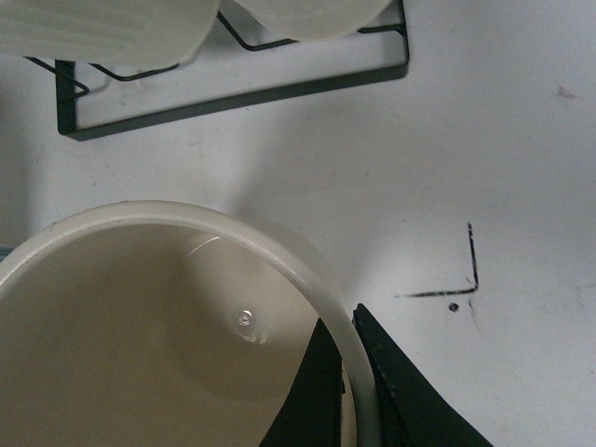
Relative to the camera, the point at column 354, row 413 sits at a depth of 0.076 m.
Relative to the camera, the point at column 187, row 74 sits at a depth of 0.235 m.
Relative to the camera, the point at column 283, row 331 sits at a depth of 0.155 m.
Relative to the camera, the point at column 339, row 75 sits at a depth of 0.212 m.
